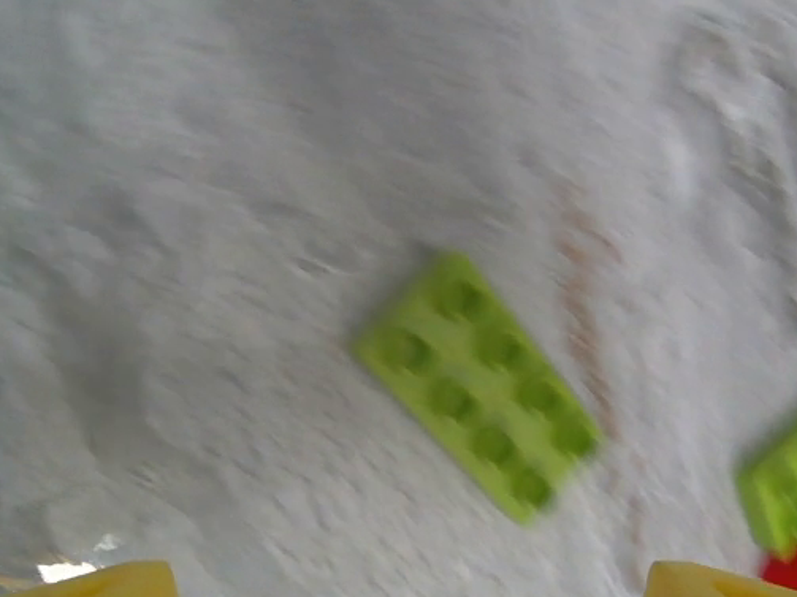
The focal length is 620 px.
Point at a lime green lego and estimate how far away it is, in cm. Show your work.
Location: (450, 350)
Opposite edges: (436, 437), (533, 344)
Span in pixels = √((533 − 436)² + (437 − 344)²) = 134 px
True span ≈ 3.1 cm
Depth = focal length × true span / span in pixels = 620 × 3.1 / 134 = 14.3 cm
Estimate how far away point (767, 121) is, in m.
0.175
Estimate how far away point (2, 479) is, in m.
0.114
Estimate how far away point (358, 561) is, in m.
0.146
